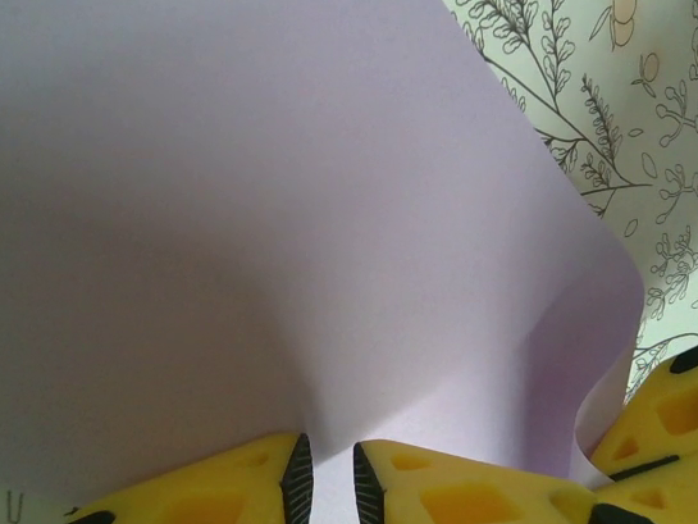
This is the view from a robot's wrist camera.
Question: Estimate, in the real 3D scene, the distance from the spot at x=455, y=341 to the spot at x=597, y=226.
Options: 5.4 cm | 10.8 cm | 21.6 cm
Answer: 5.4 cm

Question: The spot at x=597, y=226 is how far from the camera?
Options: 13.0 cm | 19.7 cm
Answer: 13.0 cm

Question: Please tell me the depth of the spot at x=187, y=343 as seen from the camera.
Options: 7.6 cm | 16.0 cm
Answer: 7.6 cm

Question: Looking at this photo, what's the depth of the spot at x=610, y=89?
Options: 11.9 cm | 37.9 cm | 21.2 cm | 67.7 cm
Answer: 11.9 cm

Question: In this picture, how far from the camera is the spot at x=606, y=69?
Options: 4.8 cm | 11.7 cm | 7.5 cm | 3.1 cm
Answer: 11.7 cm

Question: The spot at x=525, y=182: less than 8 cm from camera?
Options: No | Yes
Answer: No

